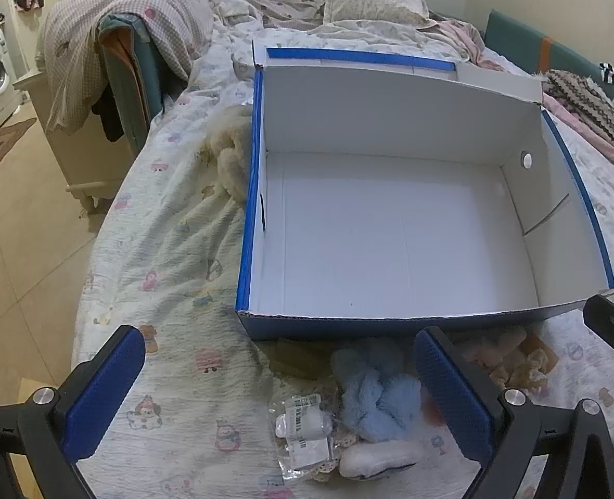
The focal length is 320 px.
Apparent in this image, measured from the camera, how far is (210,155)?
0.419 metres

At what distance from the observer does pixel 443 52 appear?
86.5cm

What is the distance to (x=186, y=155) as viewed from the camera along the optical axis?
0.411 m

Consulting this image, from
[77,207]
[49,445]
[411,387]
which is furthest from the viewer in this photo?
[77,207]

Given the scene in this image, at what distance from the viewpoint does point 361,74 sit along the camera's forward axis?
271 millimetres

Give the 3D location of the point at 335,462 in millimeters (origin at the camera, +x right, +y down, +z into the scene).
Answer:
(24, 155, 195)

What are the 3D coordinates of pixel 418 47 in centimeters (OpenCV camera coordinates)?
(40.1, -68.8, 90.1)

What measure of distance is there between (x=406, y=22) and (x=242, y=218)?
1.093 metres

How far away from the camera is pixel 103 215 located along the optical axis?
0.992m

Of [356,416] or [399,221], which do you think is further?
[399,221]

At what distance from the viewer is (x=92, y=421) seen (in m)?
0.064

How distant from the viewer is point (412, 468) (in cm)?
20.4

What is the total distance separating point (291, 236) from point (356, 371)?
15.3cm

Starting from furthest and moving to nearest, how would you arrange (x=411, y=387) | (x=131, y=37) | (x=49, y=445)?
(x=131, y=37)
(x=411, y=387)
(x=49, y=445)

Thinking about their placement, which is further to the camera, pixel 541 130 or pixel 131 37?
pixel 131 37

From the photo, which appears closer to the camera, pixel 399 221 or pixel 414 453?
pixel 414 453

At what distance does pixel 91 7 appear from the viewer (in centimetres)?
46.0

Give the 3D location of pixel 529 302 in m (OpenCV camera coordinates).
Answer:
(0.263, 0.065, 0.309)

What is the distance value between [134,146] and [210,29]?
503mm

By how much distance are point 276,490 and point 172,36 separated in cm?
66.7

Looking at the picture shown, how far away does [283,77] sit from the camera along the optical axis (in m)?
0.271

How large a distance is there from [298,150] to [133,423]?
334 mm

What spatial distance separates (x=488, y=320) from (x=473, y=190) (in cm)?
20.9
